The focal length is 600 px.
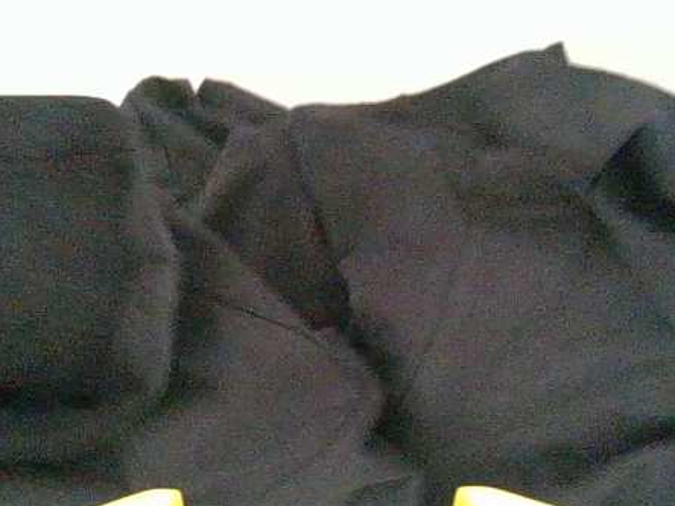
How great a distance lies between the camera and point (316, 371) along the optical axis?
0.22 m

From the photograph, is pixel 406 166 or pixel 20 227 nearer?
pixel 20 227

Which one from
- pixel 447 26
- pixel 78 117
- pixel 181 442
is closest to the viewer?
pixel 78 117

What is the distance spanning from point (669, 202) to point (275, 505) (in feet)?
0.62

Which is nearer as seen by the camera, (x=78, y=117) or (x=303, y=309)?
(x=78, y=117)

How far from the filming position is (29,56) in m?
0.43

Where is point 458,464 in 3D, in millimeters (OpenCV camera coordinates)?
(47, 82, 227)

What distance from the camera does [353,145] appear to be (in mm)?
253

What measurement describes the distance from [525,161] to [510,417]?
98 mm

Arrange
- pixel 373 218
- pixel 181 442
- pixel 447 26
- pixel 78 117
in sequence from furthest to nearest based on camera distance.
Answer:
pixel 447 26, pixel 373 218, pixel 181 442, pixel 78 117

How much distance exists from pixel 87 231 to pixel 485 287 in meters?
0.14

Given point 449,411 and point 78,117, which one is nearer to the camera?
point 78,117

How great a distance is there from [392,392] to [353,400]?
0.055 ft

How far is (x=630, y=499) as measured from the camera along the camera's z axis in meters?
0.21

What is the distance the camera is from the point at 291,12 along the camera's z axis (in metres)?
0.36

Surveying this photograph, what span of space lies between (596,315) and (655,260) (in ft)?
0.09

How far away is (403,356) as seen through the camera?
0.22 metres

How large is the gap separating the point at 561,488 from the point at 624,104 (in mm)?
150

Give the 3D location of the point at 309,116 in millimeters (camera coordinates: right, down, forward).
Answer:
(-12, -58, 261)

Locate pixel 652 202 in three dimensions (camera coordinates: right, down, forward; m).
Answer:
(0.122, -0.019, 0.238)

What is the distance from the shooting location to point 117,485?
19.2 centimetres

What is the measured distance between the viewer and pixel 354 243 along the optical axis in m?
0.25

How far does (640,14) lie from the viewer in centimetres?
29.4
